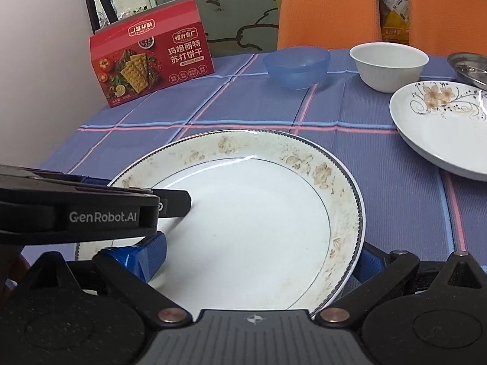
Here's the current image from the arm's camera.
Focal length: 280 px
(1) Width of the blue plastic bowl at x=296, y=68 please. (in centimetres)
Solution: approximately 9.1 cm
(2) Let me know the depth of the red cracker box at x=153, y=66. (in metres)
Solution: approximately 0.490 m
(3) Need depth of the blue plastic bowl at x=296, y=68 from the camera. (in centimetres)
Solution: approximately 36.2 cm
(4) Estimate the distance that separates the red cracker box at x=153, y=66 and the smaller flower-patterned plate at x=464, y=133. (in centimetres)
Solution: approximately 52.5 cm
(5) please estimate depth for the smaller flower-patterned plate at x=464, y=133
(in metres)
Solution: approximately 0.249 m
